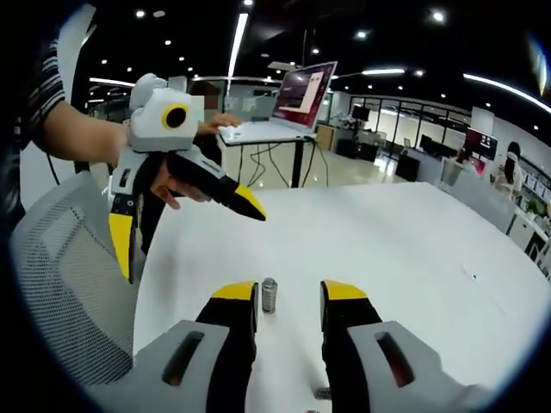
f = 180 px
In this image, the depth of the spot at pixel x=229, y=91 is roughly 4702 millimeters.
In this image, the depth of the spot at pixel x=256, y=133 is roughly 499 millimeters.
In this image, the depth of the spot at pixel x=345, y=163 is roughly 4136 millimeters.
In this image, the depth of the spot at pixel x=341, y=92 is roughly 5014 millimeters.
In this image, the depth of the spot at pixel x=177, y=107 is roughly 138 millimeters.
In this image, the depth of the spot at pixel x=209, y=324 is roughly 62 millimeters.
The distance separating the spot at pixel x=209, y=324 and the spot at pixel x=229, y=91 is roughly 6065 millimeters.
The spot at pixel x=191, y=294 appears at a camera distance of 199 millimeters.
